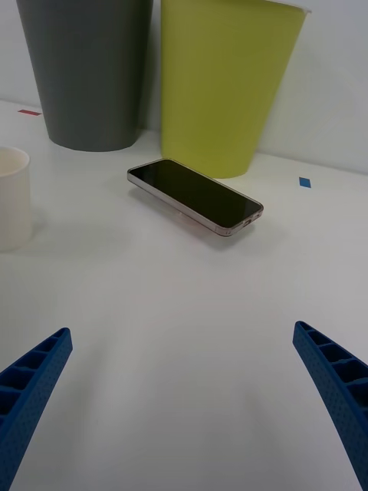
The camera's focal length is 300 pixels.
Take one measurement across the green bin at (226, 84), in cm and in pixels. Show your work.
True size ≈ 16.9 cm
Edges: (161, 88), (277, 89)
Apparent size = √((277 - 161)² + (89 - 88)²) = 116 px
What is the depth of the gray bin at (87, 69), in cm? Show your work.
True size ≈ 16.5 cm
Edges: (34, 75), (143, 75)
Apparent size = 143 - 34 = 109 px
Depth = focal length · true size / apparent size = 300 · 16.5 / 109 = 45.4 cm
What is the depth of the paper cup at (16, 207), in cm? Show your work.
True size ≈ 9.8 cm
Edges: (16, 148), (16, 248)
Apparent size = 248 - 148 = 100 px
Depth = focal length · true size / apparent size = 300 · 9.8 / 100 = 29.4 cm
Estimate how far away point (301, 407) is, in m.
0.21
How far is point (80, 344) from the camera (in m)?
0.23
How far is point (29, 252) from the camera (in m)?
0.30
